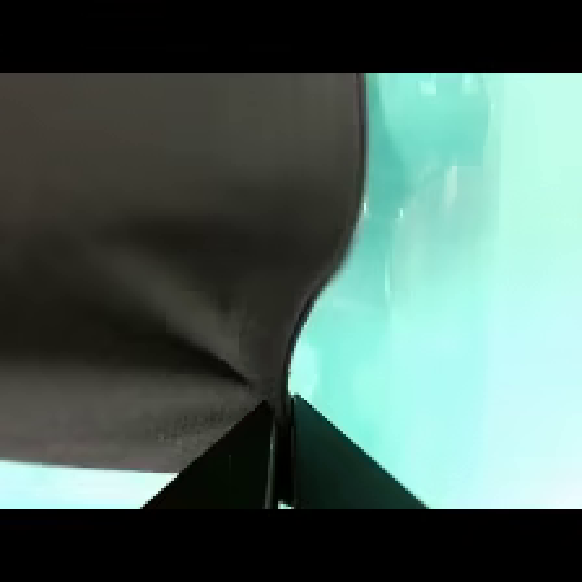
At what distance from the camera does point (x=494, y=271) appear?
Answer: Approximately 25.2 centimetres.
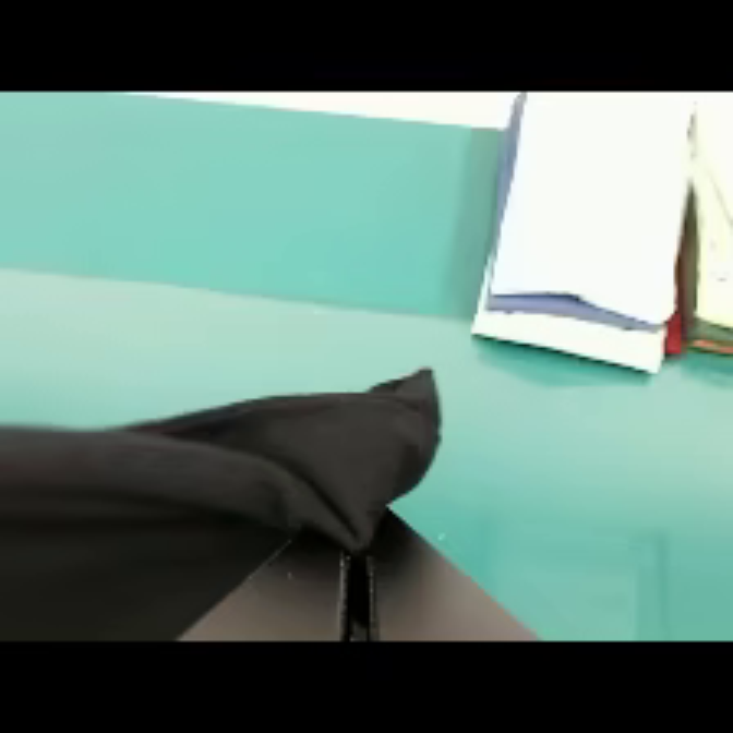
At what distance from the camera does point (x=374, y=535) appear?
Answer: Approximately 14.2 centimetres.
